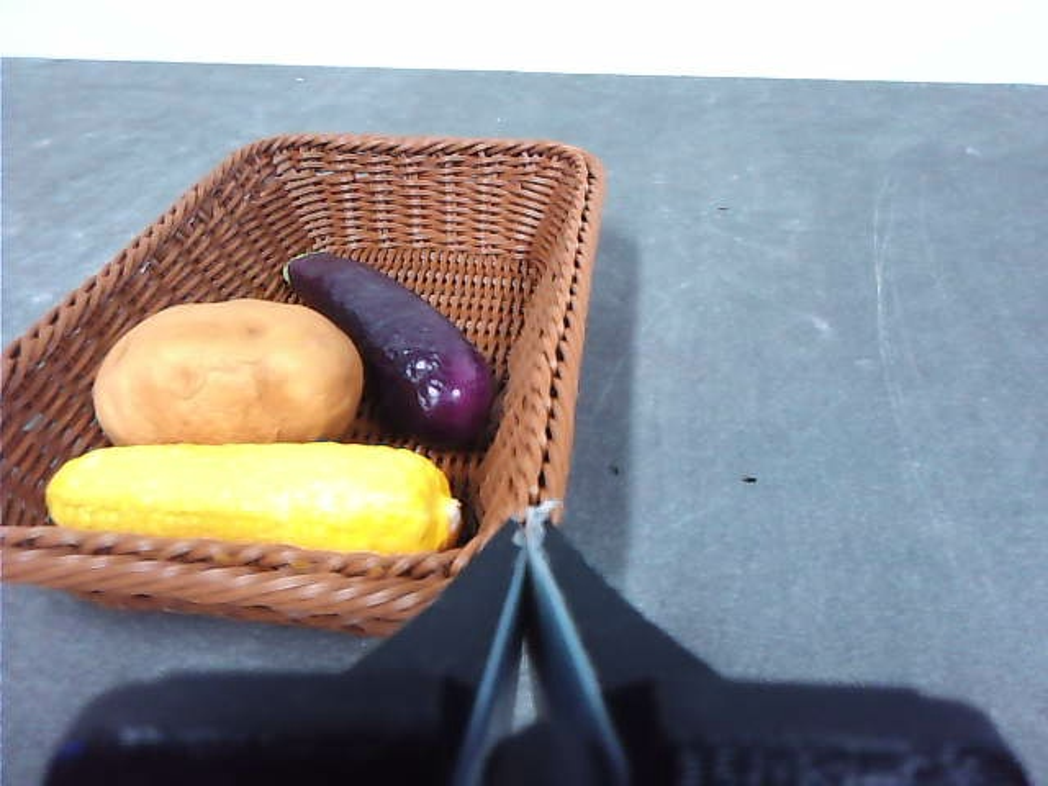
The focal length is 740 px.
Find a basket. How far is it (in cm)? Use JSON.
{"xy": [485, 225], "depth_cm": 39.7}
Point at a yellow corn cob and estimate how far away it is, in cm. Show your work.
Location: (318, 495)
Opposite edges: (52, 480), (457, 503)
Size in the image = sqrt((457 - 52)^2 + (503 - 480)^2) = 406 px
Actual size: about 12.4 cm
Distance = focal length * actual size / size in the image = 740 * 12.4 / 406 = 22.6 cm
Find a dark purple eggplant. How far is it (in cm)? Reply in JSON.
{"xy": [431, 383], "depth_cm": 26.2}
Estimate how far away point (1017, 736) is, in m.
0.209
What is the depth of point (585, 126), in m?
0.579
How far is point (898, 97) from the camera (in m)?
0.623
